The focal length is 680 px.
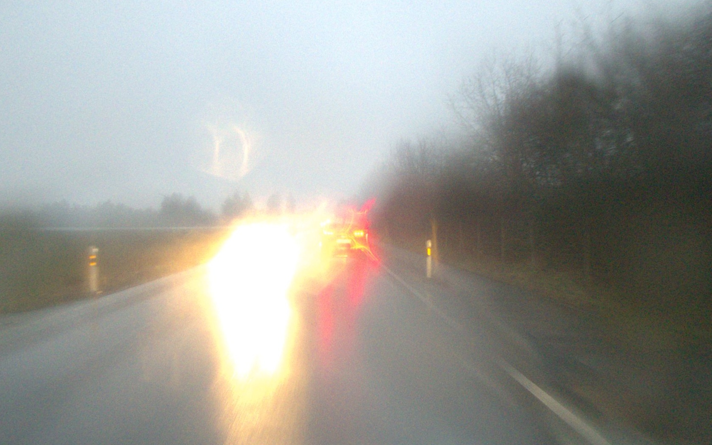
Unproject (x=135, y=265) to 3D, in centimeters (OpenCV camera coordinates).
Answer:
(-795, 150, 2460)

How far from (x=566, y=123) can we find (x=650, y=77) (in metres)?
6.82

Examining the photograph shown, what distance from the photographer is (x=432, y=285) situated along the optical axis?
20.0 meters

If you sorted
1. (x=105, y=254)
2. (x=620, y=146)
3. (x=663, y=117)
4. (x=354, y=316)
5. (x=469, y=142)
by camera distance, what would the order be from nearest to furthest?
(x=663, y=117), (x=105, y=254), (x=620, y=146), (x=354, y=316), (x=469, y=142)

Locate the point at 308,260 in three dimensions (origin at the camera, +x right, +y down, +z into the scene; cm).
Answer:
(-169, 131, 2444)

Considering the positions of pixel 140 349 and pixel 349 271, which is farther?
pixel 349 271

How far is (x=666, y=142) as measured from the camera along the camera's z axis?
14475 mm

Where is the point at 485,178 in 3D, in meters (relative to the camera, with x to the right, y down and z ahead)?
(5.79, -1.87, 30.64)

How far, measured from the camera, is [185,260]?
27.2 meters

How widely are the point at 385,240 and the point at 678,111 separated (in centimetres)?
1281

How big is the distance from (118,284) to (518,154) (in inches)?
551

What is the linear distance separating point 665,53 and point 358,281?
13.5 meters

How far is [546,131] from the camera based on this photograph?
2169 centimetres

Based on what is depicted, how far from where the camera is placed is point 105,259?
53.8ft

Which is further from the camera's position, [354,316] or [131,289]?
[354,316]

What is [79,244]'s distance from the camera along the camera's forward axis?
53.2 ft

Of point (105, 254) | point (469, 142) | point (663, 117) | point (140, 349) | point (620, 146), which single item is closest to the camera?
point (140, 349)

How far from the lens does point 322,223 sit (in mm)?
24534

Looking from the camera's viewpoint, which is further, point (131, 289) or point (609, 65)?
point (609, 65)

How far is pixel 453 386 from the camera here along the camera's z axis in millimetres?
6596

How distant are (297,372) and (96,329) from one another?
1059cm

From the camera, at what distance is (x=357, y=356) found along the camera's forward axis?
8.02m

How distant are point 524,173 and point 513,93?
4.30 metres
